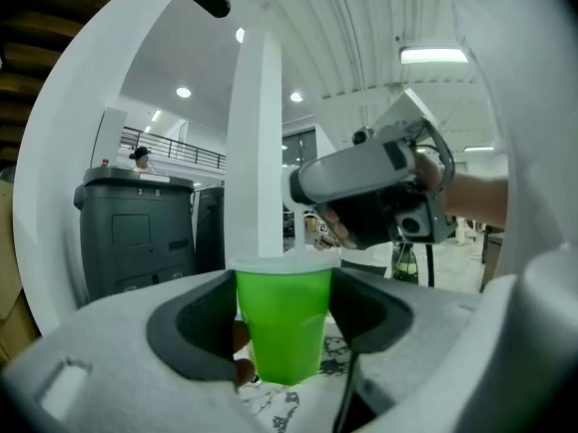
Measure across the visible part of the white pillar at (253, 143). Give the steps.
Real size ≈ 28.9 cm
Endpoints: (227, 143), (281, 143)
Apparent size = 281 − 227 = 54 px
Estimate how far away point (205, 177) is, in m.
4.75
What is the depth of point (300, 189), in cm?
8.5
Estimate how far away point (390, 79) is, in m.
1.49
